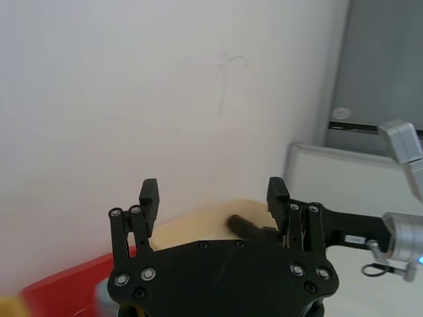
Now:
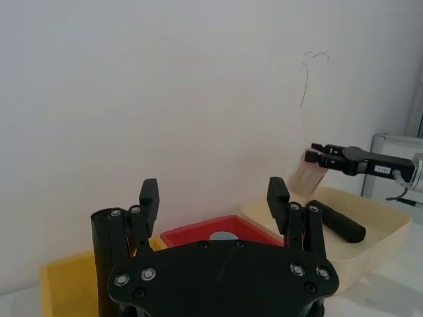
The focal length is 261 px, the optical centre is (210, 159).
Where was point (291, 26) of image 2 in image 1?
[206, 18]
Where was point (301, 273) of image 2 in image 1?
on the gripper
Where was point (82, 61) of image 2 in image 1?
out of view
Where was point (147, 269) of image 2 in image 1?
on the gripper
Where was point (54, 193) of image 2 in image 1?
out of view
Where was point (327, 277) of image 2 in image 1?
on the gripper
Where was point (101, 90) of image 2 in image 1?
out of view
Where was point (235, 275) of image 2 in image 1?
on the gripper
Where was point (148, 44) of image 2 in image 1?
out of view
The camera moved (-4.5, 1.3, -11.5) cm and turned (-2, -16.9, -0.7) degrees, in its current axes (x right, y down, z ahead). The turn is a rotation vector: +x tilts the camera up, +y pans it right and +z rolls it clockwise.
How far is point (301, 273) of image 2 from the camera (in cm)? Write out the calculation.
In image 1: it moves with the camera, so can't triangulate
Estimated depth: about 10.9 cm
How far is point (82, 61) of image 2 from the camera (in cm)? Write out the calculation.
In image 1: out of view, so can't triangulate
Estimated depth: about 39.2 cm
